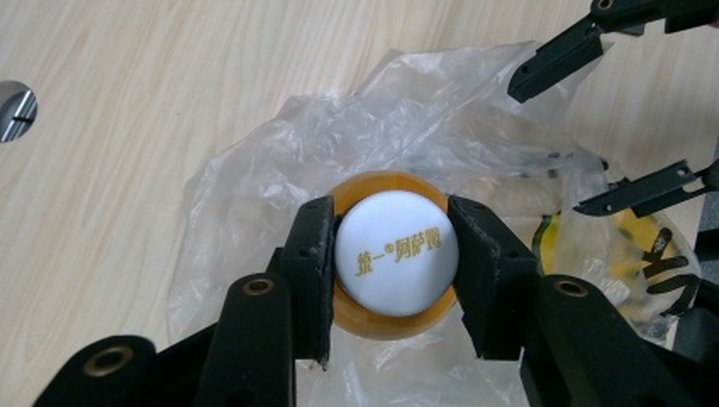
Query: Checking: how far is point (222, 58) from my camera right now? (in mm) A rough figure will do.
Result: 283 millimeters
Query: In terms of depth, which comes first from the camera: point (360, 160) or point (304, 44)?
Result: point (360, 160)
Query: is point (692, 343) further away than 190 millimeters from cam
True or false?
Result: true
Query: what is distance of point (114, 44) to the camera
(in mm) A rough figure will do.
Result: 286 millimeters
Query: dist point (304, 44) to point (222, 58)? (in mm) A rough figure will do.
Result: 64 millimeters
Query: Need depth of point (468, 168) from the camera. (in mm) A rough figure will do.
Result: 246 millimeters
